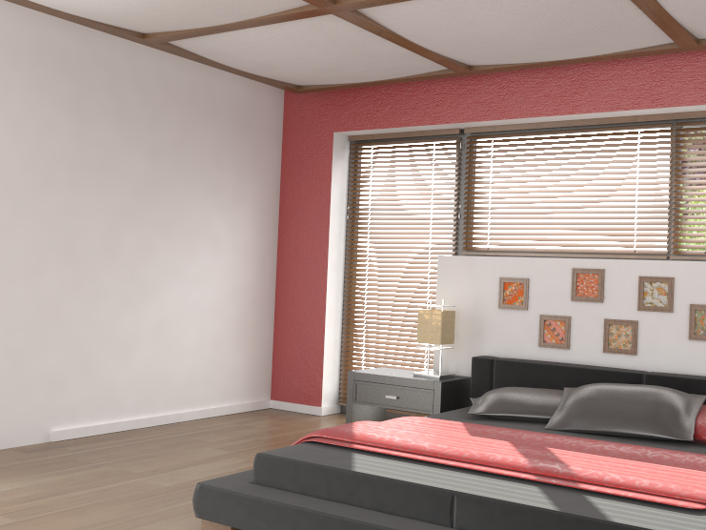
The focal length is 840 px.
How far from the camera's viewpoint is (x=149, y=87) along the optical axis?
554 cm

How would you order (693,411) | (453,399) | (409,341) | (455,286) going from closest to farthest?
(693,411), (453,399), (455,286), (409,341)

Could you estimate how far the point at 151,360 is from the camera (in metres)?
5.62

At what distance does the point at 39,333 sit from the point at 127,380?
0.71 m

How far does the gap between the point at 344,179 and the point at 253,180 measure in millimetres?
677

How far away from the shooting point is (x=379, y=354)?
6271 mm

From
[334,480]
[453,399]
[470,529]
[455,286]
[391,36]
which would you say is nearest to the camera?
[470,529]

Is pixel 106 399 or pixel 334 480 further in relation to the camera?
pixel 106 399

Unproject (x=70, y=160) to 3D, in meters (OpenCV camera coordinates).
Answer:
(-1.66, -0.62, 5.09)

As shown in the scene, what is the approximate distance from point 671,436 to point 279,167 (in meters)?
3.74

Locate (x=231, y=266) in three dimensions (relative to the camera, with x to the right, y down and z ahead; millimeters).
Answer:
(-875, 10, 6193)

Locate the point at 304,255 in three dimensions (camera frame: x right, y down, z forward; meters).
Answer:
(-0.36, -0.07, 6.42)

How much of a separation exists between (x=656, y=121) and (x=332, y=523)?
3.37m

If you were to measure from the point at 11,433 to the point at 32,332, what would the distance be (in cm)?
57

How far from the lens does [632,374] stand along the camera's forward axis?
182 inches

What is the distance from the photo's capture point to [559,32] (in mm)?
4268

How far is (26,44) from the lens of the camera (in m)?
4.84

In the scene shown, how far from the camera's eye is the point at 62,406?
5.09 metres

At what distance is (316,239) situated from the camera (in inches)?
250

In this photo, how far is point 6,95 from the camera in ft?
15.6

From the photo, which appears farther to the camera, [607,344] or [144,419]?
[144,419]

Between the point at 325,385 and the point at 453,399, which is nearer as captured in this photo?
the point at 453,399

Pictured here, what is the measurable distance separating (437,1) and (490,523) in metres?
2.44
